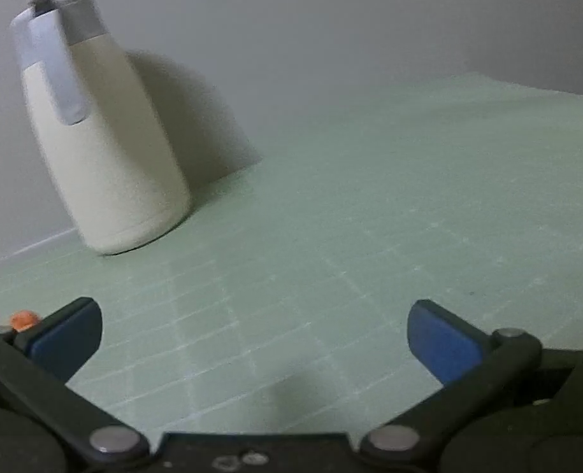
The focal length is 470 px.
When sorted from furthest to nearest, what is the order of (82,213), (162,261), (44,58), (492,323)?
(82,213), (162,261), (44,58), (492,323)

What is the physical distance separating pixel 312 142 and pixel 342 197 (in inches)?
7.61

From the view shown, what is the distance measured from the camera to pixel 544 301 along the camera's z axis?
20.8cm

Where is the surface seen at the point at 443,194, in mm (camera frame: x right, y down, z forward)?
(115, -30, 345)

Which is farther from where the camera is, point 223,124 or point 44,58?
point 223,124

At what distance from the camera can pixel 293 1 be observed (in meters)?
0.542

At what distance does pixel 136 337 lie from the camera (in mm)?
312

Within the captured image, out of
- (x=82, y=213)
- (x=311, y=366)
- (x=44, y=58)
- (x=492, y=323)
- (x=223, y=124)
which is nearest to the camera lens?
(x=492, y=323)

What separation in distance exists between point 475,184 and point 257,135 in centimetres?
31.7

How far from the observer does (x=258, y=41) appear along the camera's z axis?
546 millimetres

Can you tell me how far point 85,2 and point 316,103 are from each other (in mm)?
312

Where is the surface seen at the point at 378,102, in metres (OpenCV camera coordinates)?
(0.118, -0.177, 0.613)

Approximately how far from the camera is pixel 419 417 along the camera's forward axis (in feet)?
0.214

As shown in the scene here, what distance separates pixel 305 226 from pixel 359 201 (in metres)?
0.050

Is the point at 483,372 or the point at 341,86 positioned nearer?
the point at 483,372

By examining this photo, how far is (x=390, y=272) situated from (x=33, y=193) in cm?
45.9

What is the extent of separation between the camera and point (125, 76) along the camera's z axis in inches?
16.72

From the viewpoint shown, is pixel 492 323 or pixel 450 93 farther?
pixel 450 93

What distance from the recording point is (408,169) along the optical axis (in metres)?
0.411

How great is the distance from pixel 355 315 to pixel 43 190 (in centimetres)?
44.9

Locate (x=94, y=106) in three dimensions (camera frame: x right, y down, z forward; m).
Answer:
(-0.179, -0.117, 0.394)

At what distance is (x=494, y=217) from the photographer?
29.2cm

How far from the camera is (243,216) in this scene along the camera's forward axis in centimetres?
44.2
